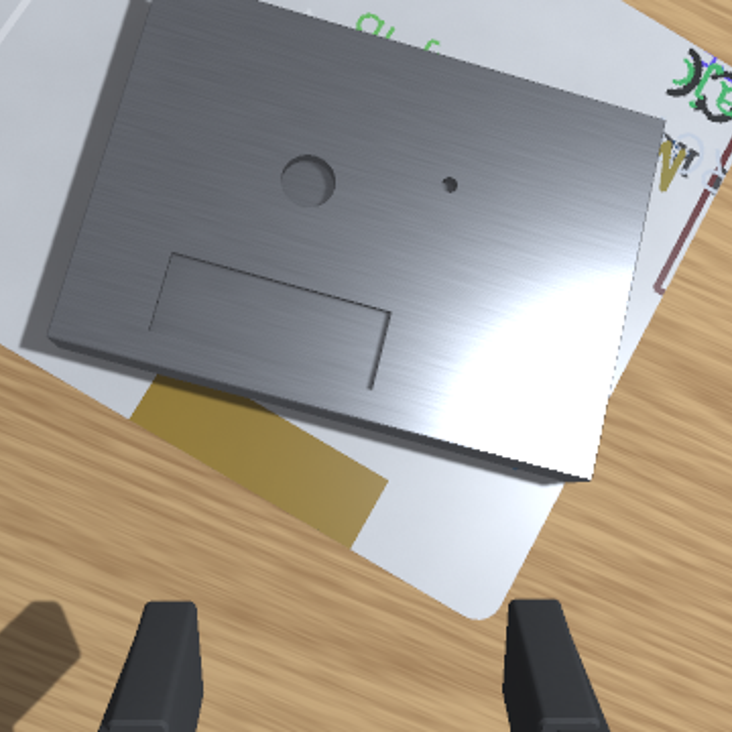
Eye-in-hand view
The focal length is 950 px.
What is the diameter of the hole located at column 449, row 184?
0.005 m
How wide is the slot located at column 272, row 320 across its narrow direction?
0.026 m
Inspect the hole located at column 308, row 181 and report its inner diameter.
0.018 m
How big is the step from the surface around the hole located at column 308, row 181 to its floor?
0.006 m
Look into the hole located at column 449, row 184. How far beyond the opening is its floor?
0.005 m
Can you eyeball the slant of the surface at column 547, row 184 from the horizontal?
0 deg
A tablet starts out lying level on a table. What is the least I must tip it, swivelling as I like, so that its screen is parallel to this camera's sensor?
11 deg
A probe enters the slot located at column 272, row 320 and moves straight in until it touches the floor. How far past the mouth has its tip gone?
0.003 m
